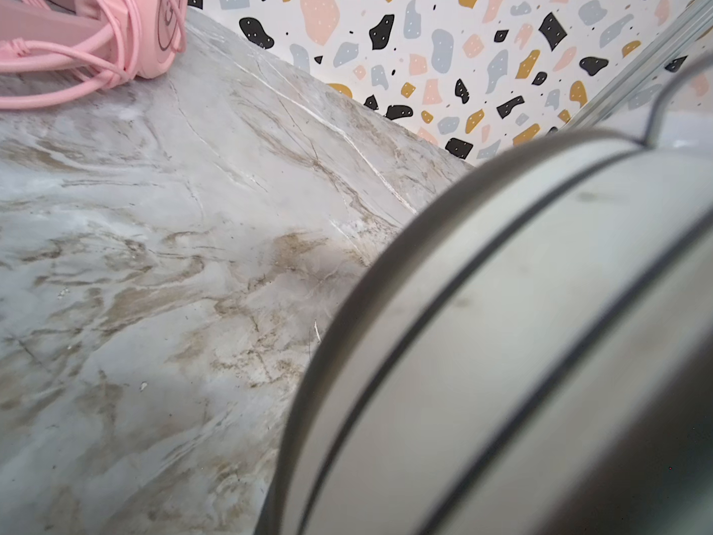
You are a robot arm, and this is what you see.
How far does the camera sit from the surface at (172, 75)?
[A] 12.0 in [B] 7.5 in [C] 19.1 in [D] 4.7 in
[A]
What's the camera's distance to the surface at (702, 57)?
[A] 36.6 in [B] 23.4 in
[B]
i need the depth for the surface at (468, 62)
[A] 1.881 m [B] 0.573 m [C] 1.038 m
[B]
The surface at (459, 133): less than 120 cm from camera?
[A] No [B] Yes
[B]
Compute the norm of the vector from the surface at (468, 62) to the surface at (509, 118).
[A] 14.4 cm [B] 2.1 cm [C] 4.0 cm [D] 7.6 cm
[A]
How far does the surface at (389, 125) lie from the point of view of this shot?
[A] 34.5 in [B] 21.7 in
[B]
